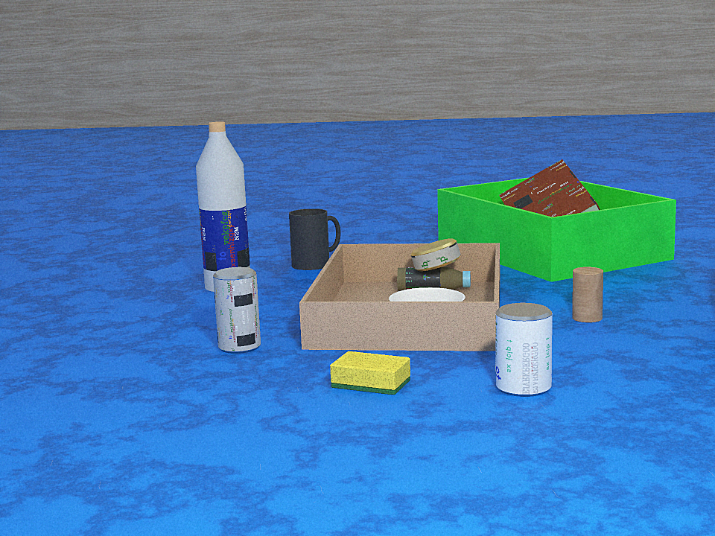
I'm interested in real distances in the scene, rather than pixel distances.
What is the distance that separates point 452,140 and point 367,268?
2.129 meters

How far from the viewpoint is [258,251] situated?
7.450 ft

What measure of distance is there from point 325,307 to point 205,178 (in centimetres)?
45.5

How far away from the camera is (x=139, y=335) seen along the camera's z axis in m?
1.704

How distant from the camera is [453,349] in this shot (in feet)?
5.143

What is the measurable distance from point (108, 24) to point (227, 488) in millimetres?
4074

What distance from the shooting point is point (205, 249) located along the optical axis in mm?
1945

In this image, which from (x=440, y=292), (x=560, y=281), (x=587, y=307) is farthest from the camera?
(x=560, y=281)

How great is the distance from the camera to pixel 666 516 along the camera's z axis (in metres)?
1.044

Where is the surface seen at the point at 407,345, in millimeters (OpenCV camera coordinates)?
(76, 118, 1576)

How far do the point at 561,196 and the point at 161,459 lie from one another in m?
1.134

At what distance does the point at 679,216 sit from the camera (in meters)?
2.464

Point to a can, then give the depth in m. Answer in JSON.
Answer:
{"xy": [436, 254], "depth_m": 1.816}

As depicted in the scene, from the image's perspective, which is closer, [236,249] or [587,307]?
[587,307]

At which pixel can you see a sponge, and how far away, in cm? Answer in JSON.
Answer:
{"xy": [370, 372], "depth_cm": 140.3}

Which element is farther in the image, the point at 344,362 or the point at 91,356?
the point at 91,356

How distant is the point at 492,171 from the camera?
3224mm

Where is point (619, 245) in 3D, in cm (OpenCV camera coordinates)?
(49.9, -4.3, 198.9)

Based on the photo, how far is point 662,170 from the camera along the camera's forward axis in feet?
10.225
